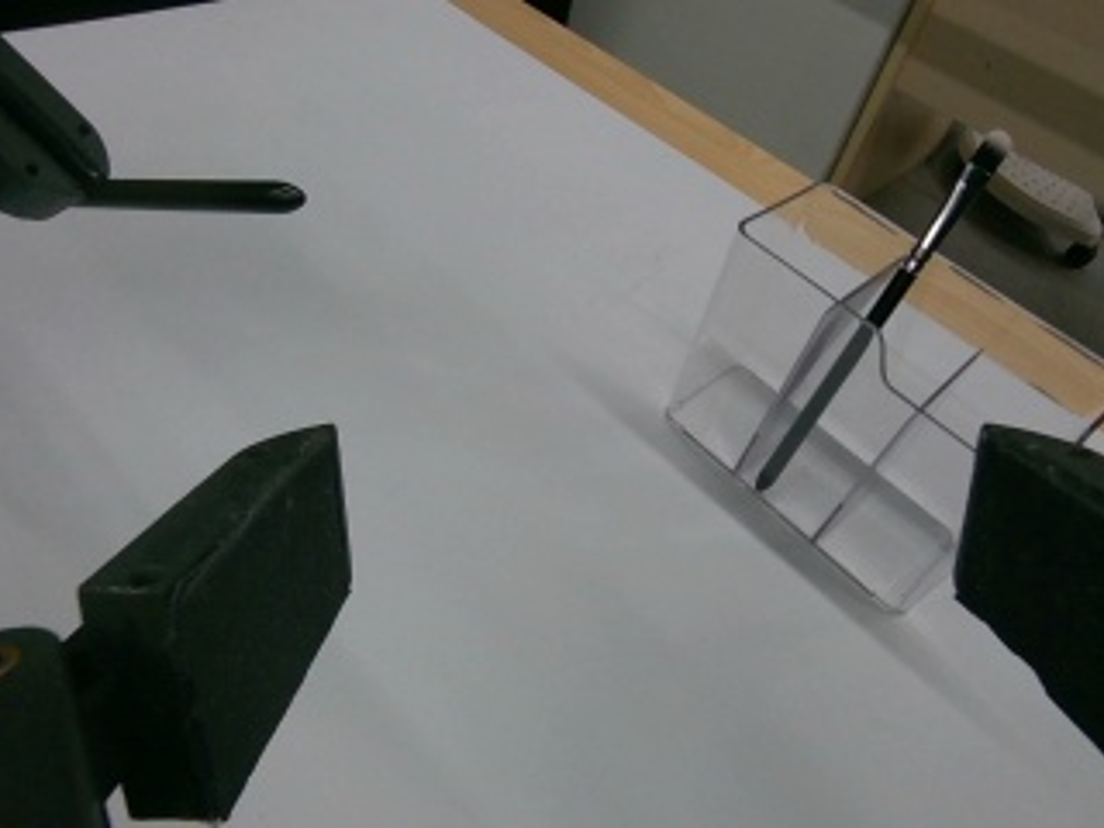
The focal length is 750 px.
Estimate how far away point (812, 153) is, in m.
1.507
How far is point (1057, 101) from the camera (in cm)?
121.9
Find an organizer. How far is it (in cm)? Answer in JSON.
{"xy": [964, 367], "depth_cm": 27.2}
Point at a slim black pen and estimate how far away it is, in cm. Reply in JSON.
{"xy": [995, 146], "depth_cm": 25.1}
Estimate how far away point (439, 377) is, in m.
0.322
